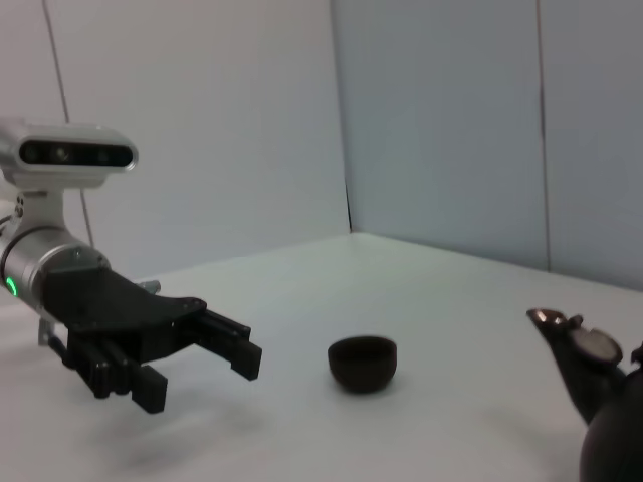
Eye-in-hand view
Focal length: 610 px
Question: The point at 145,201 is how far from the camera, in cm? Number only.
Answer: 83.5

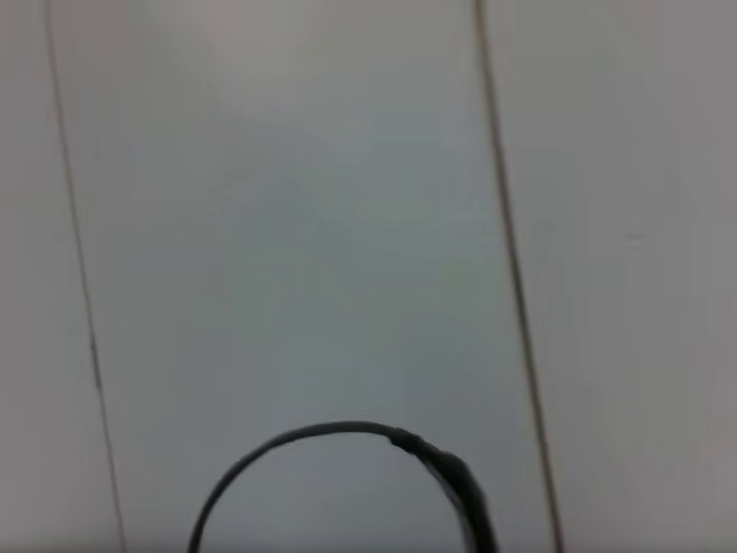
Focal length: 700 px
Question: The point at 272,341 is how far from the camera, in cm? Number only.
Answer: 55.7

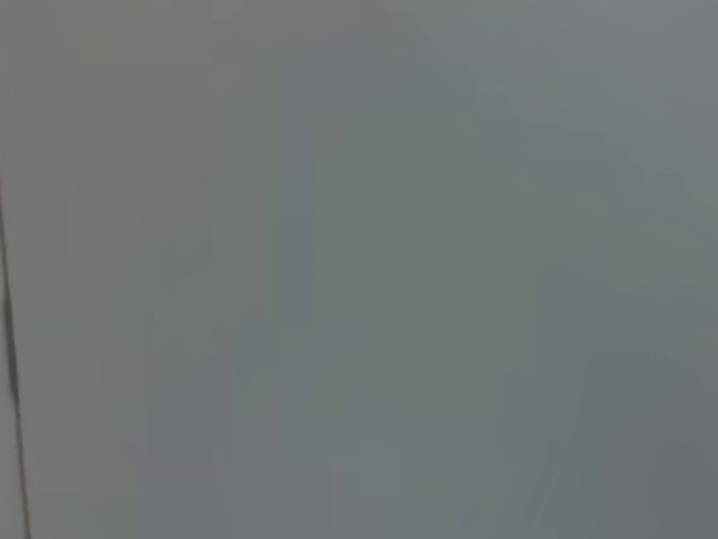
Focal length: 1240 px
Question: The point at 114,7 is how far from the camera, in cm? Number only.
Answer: 54.4

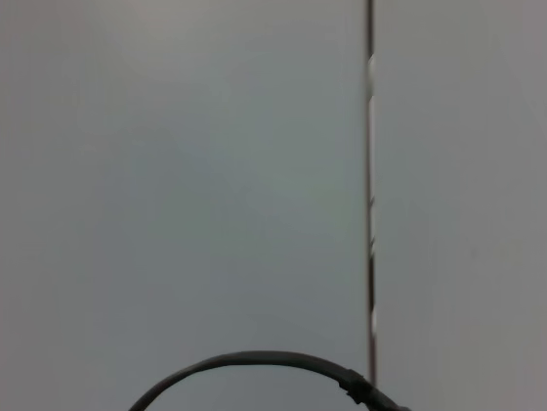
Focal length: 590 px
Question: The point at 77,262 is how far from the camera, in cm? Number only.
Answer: 52.8

